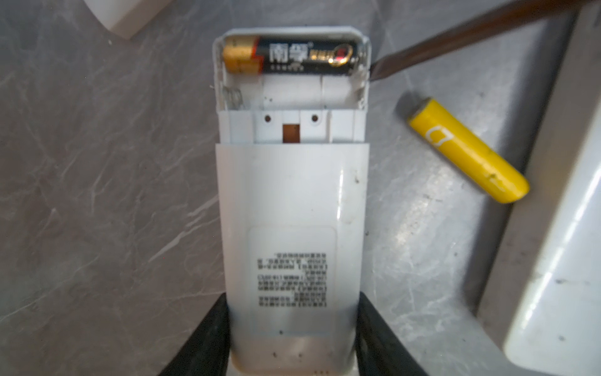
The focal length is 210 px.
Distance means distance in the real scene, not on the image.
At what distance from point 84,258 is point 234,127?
0.138 m

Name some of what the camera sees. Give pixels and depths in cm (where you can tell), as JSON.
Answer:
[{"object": "white remote control", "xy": [293, 201]}, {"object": "yellow battery", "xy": [468, 151], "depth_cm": 6.9}, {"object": "black-and-gold battery", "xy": [293, 55], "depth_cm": 6.7}]

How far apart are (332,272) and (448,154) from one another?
55mm

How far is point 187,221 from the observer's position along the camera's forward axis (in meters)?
0.109

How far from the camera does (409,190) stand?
3.27 inches

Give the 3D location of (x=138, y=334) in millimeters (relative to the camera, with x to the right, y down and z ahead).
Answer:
(-100, 91, 136)

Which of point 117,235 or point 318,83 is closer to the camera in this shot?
point 318,83

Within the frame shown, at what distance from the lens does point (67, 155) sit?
0.114 meters

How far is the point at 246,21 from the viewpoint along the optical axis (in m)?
0.082

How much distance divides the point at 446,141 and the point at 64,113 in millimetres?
175

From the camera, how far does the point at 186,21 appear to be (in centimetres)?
8.6

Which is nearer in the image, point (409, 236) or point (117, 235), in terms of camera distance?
point (409, 236)

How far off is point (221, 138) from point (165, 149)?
0.149ft

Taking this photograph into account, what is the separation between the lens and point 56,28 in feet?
0.324

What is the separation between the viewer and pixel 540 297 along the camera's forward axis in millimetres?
67

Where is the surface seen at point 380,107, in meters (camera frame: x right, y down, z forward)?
(0.033, -0.027, 0.079)

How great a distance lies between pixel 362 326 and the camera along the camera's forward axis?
8.3cm

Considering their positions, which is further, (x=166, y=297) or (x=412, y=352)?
(x=166, y=297)
